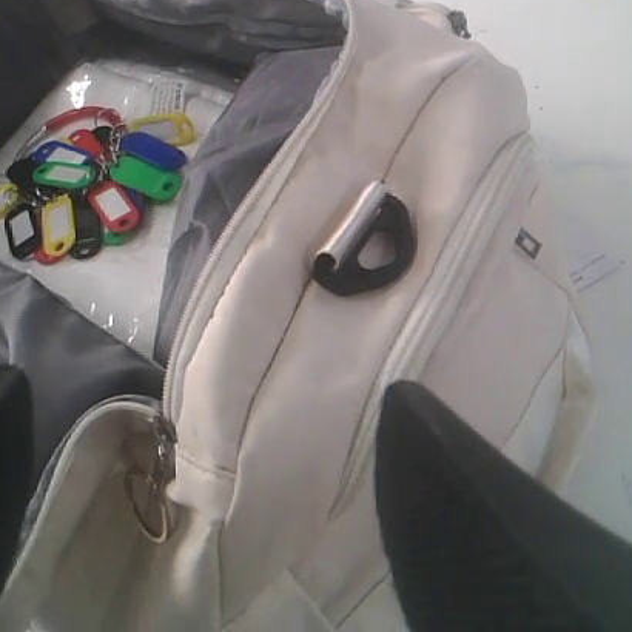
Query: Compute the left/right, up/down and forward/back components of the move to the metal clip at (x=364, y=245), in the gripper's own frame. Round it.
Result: 6 cm right, 4 cm down, 17 cm forward
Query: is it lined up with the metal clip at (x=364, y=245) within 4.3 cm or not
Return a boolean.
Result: false
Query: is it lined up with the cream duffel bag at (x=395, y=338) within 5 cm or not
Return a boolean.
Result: false
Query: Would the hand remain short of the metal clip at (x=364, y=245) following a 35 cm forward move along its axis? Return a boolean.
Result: false
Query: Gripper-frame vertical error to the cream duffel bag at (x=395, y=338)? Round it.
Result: 6 cm down
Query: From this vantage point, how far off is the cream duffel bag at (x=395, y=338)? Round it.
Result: approx. 28 cm
